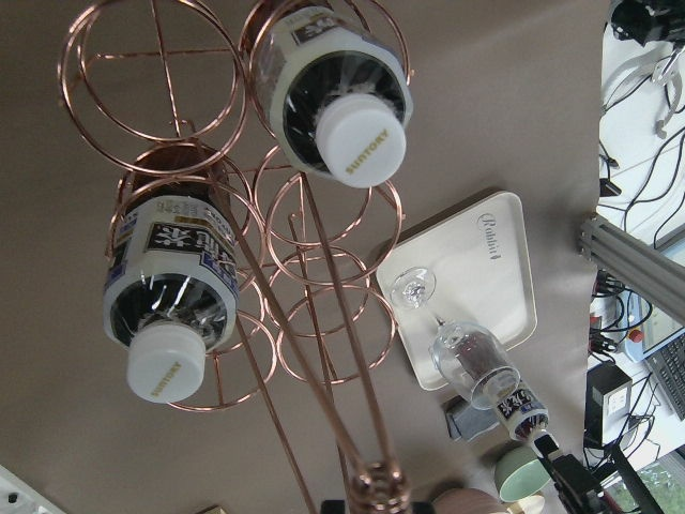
0.26 m: is the point at <25, 273> farther than that from the camera?
=> yes
Tell me the distance from the viewpoint to the point at <133, 375>. No need to be exact.
=> 0.23 m
the point at <94, 59> vs the point at <14, 329>, which is further away
=> the point at <14, 329>
Find the depth of the point at <12, 458>. No need to be exact.
=> 0.61 m
What distance separates the point at <627, 281> from the camera? No need to be exact.
=> 0.77 m
